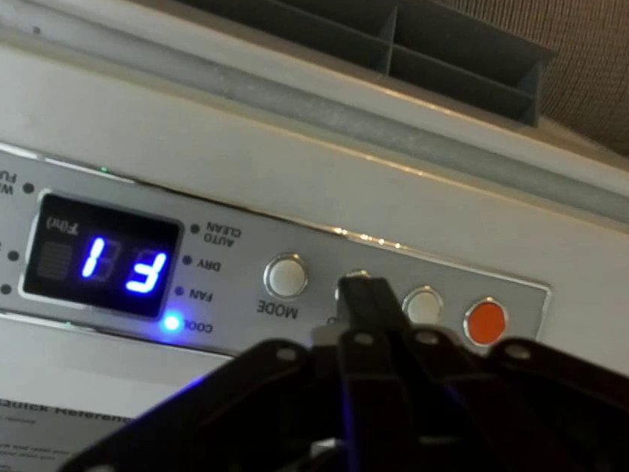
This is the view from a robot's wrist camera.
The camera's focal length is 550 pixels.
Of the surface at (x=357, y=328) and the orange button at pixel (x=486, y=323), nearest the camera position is the surface at (x=357, y=328).
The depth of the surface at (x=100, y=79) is 154 mm.
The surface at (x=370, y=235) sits 189 mm from the camera.
